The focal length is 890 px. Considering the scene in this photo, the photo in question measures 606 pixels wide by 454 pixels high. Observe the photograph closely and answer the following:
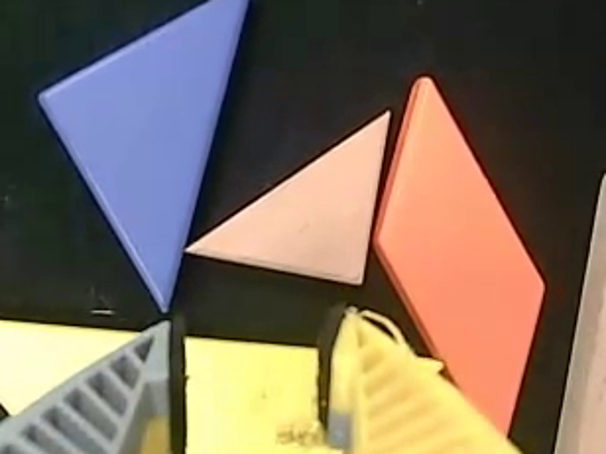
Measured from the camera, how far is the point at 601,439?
183mm

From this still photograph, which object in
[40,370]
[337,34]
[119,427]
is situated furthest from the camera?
[337,34]

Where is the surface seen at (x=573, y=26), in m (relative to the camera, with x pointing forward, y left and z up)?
(0.190, -0.055, 0.041)

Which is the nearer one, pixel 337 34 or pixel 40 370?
pixel 40 370

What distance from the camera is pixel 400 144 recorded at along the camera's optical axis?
0.179m

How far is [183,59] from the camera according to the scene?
169mm

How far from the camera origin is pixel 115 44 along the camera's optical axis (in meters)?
0.174

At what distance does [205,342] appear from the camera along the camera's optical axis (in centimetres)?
16.8

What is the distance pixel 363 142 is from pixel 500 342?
1.87 inches

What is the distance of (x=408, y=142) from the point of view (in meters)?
0.178

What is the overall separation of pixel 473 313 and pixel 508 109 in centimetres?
4.3

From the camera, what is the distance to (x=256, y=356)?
6.67 inches

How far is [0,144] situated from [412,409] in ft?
0.319

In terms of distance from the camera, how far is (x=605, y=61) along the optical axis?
190 millimetres

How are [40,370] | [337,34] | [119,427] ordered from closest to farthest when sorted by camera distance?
1. [119,427]
2. [40,370]
3. [337,34]

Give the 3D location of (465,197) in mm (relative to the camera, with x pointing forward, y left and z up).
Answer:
(180, -32, 6)

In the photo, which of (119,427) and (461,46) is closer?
(119,427)

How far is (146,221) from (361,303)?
0.046 m

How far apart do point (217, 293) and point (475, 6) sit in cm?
7.9

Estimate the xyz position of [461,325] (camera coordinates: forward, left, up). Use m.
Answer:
(0.178, -0.031, -0.019)

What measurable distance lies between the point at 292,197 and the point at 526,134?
51mm

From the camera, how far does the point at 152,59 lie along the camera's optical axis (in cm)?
16.8

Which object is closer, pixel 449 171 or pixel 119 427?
pixel 119 427
